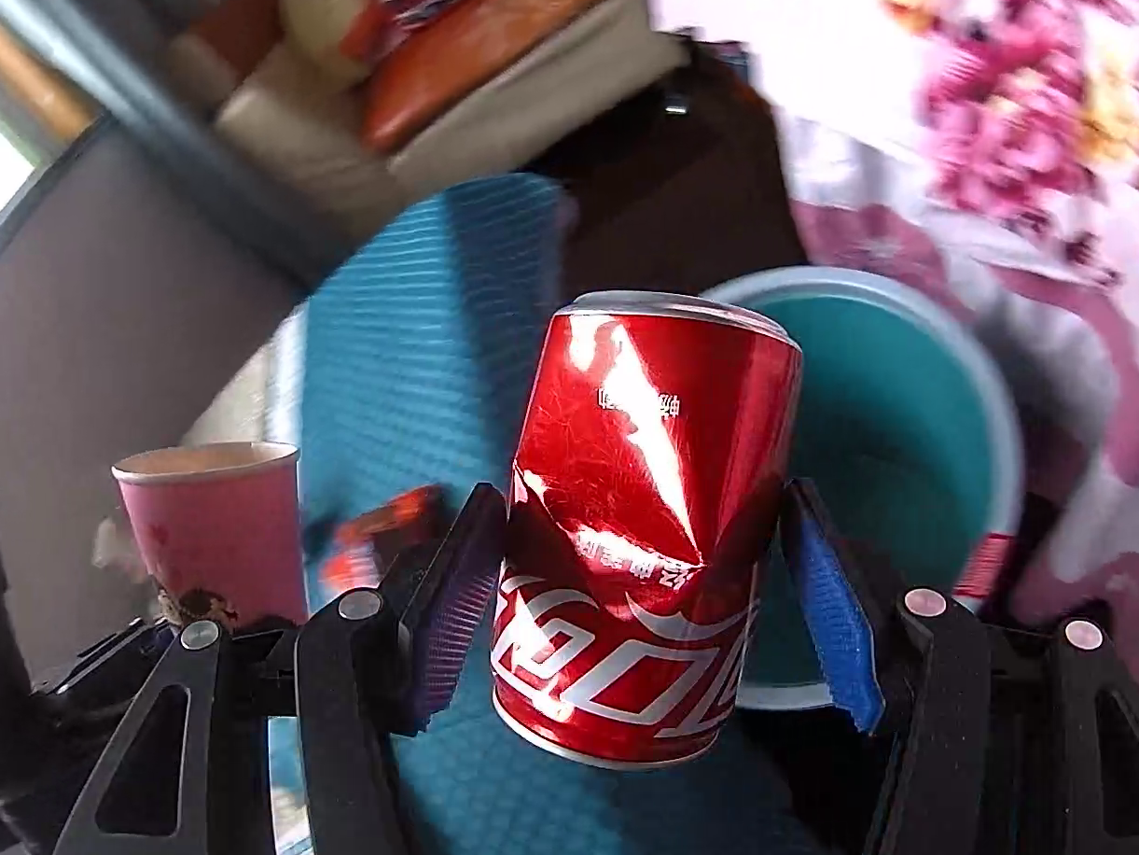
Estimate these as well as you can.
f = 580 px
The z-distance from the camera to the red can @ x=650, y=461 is 0.10 metres.
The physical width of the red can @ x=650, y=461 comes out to 0.05 metres.
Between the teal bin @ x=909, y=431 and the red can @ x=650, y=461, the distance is 0.33 metres.
